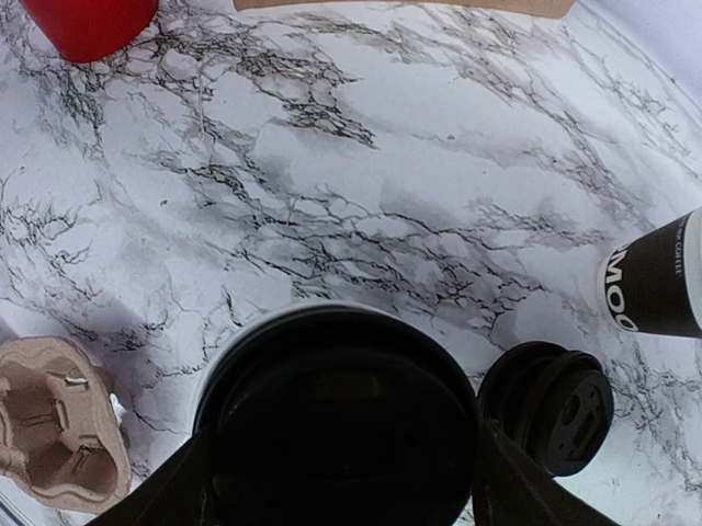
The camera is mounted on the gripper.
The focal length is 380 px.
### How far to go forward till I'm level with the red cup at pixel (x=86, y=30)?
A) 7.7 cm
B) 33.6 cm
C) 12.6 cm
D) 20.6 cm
D) 20.6 cm

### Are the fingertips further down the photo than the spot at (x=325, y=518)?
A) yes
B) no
B) no

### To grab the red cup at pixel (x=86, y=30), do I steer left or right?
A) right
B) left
B) left

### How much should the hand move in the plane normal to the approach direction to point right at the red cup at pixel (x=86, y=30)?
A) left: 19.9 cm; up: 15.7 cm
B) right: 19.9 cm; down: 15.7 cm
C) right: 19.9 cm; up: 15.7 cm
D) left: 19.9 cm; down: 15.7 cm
A) left: 19.9 cm; up: 15.7 cm

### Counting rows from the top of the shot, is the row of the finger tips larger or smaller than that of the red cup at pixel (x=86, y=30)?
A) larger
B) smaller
A) larger

